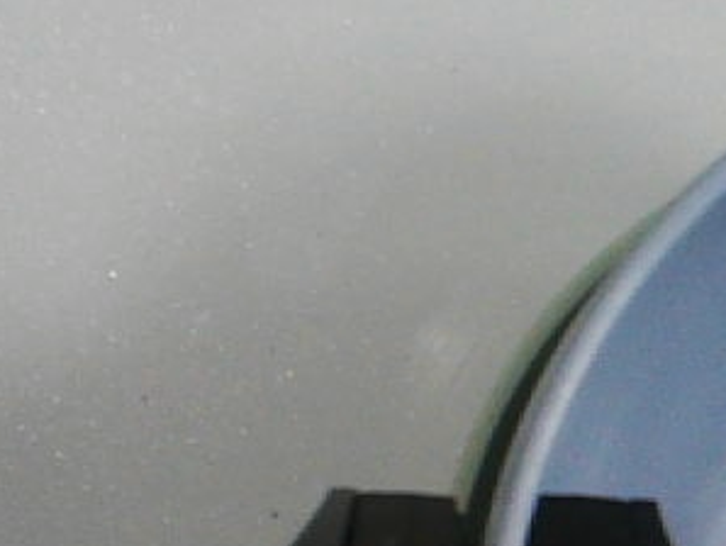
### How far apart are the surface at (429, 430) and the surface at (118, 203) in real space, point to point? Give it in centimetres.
They're about 6.6 centimetres apart.

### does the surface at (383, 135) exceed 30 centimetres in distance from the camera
No.

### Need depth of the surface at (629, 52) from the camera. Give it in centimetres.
The depth is 21.6 centimetres.

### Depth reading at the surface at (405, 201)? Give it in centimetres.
It's about 21.2 centimetres away.

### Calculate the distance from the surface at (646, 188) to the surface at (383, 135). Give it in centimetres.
roughly 4.8 centimetres

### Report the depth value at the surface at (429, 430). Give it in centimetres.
The camera is 20.9 centimetres from the surface at (429, 430).

